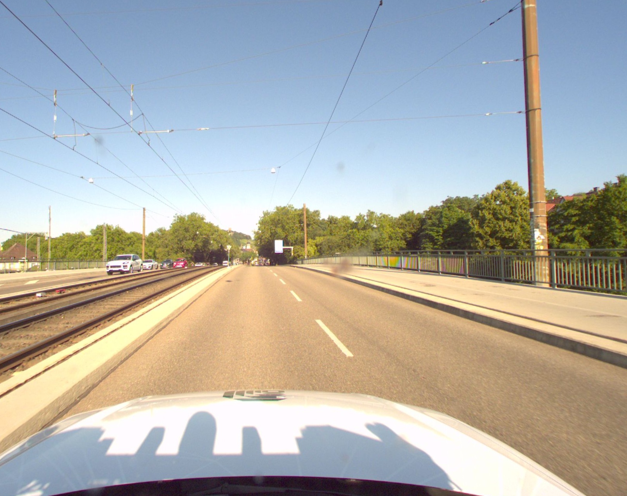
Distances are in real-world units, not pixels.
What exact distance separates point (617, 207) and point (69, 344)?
42.7m

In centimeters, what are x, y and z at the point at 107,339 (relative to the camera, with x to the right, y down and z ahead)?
(-316, 138, 530)

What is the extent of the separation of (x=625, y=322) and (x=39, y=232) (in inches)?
1463

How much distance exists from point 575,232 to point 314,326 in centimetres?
3801

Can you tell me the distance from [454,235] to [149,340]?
2514 inches

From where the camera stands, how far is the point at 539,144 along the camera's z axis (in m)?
14.1

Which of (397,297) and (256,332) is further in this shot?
(397,297)

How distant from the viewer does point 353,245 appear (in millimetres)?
78202

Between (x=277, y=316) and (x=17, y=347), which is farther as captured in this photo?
(x=277, y=316)

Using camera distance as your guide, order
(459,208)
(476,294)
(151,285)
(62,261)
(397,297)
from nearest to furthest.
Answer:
(476,294), (397,297), (151,285), (62,261), (459,208)

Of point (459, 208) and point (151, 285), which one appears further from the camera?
point (459, 208)

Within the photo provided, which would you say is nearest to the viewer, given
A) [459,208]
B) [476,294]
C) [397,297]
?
[476,294]

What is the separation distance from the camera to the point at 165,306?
28.4 ft

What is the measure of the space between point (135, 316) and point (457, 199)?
253 ft

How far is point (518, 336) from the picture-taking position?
282 inches

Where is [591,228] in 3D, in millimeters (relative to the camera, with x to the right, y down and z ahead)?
(23741, -1669, 37862)

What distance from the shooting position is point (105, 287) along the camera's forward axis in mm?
14607

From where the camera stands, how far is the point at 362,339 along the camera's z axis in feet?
21.5

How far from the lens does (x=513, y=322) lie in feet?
25.0

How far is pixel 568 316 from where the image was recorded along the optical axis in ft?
26.1

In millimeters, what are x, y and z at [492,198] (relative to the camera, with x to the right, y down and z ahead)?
(23508, -6584, 56304)

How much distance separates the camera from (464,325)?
26.4 feet

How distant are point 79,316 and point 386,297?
8707 millimetres
